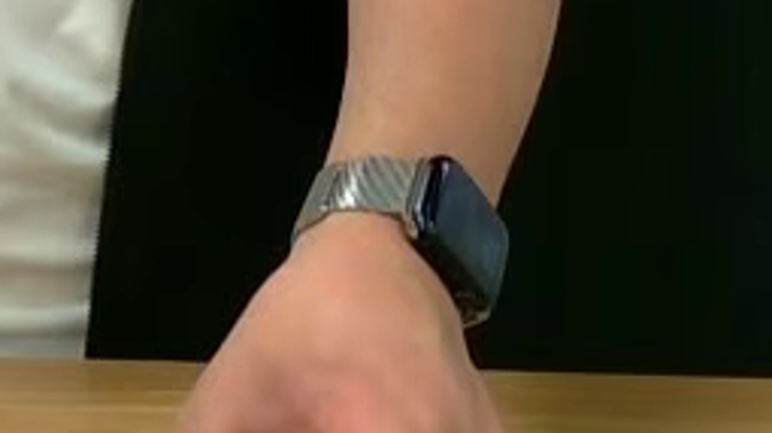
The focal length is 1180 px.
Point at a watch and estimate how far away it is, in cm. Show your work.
Location: (449, 219)
Edges: (322, 172), (503, 264)
Apparent span = √((503 − 322)² + (264 − 172)²) = 203 px
Actual span ≈ 6.1 cm
Depth = focal length × actual span / apparent span = 1180 × 6.1 / 203 = 35.5 cm
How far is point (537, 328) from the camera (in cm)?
90.6
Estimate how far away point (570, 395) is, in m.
0.628
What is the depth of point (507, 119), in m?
0.404
